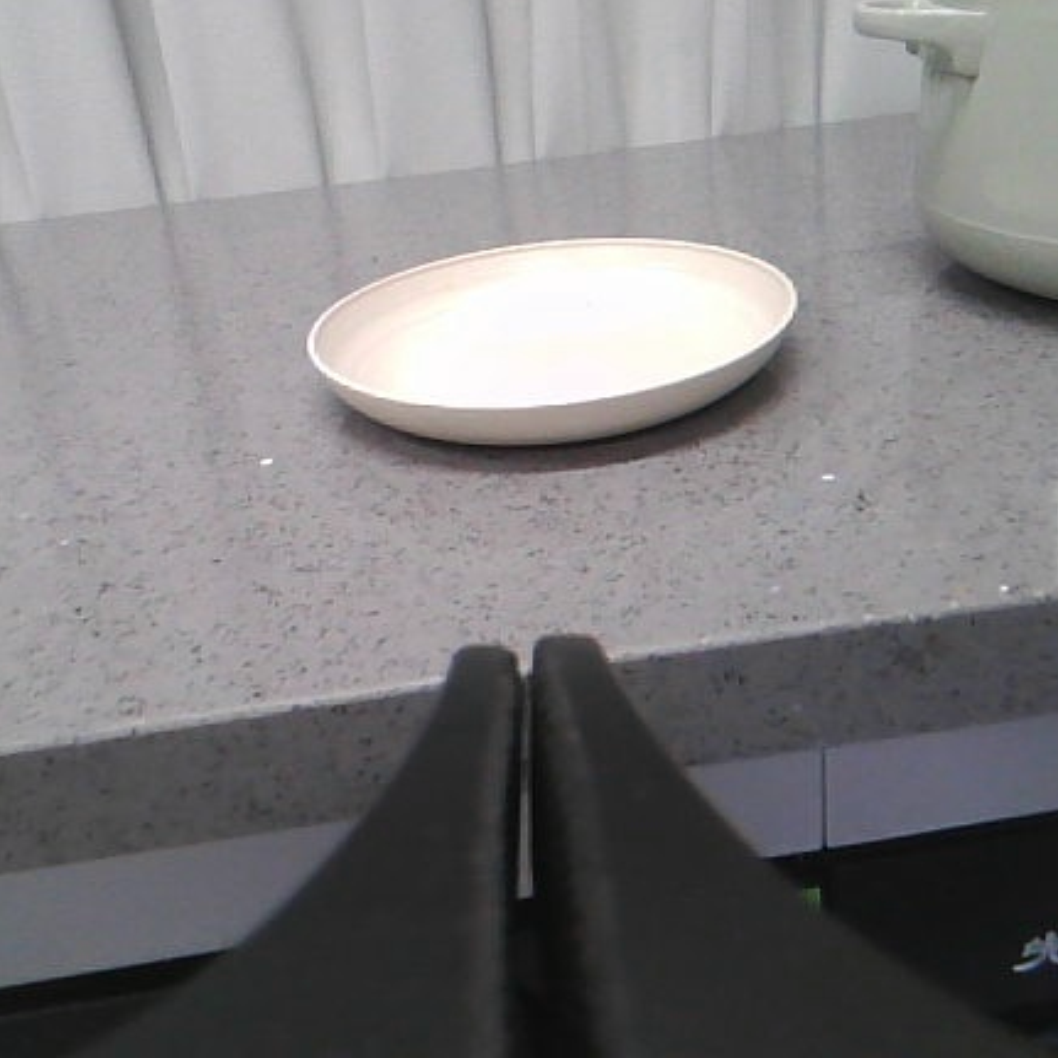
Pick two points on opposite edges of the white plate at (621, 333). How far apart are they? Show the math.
Real span ≈ 18.6 cm
Endpoints: (320, 371), (793, 312)
Span in the image = √((793 - 320)² + (371 - 312)²) = 477 px
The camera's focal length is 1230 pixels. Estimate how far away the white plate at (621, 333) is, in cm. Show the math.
Distance = focal length · real span / span in the image = 1230 · 18.6 / 477 = 48.0 cm
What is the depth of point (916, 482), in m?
0.389
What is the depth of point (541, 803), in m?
0.099
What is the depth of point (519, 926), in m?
0.090
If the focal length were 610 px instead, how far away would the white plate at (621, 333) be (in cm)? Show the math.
Distance = focal length · real span / span in the image = 610 · 18.6 / 477 = 23.8 cm
